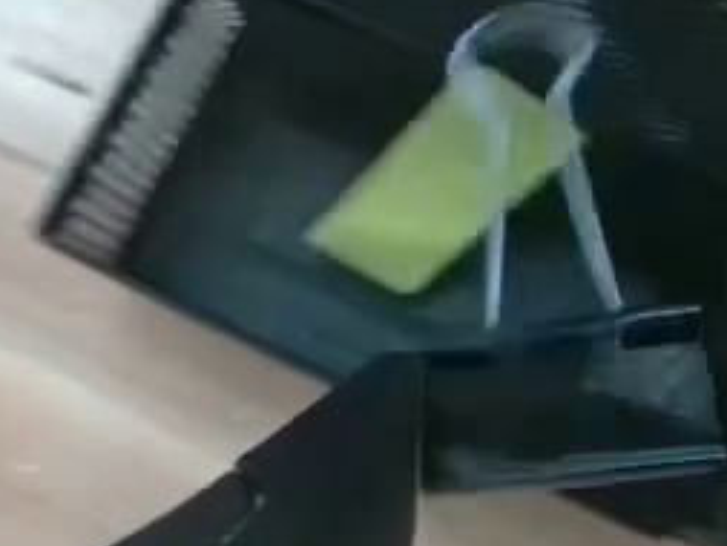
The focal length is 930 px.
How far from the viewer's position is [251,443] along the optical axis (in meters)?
0.175

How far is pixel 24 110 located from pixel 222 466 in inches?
3.15

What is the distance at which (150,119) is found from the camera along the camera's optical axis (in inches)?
6.79

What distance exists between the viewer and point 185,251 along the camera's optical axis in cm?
18.0

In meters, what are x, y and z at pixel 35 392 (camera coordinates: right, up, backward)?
(-0.059, -0.022, -0.181)

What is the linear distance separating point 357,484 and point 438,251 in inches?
3.26

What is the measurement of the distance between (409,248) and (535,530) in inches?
2.23

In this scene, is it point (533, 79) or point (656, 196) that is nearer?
point (533, 79)

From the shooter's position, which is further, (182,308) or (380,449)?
(182,308)

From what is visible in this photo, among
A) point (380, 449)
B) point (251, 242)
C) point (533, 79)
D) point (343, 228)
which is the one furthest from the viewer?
point (251, 242)

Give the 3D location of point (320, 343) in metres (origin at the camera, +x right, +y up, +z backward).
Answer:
(-0.007, -0.013, -0.174)

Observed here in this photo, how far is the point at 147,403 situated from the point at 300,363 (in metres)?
0.030

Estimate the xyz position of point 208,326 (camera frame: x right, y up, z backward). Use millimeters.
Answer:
(-28, -10, -178)

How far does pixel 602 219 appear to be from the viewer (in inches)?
6.60

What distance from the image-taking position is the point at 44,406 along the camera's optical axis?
0.592ft

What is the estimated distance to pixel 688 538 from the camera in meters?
0.163

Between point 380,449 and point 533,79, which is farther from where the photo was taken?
point 533,79

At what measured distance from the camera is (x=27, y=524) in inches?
6.97

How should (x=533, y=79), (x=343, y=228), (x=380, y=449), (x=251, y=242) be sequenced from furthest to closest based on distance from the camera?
(x=251, y=242), (x=343, y=228), (x=533, y=79), (x=380, y=449)

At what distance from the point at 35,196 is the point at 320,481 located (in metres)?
0.132

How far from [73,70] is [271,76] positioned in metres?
0.041

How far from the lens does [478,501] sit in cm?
16.9

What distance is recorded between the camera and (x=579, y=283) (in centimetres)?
16.6
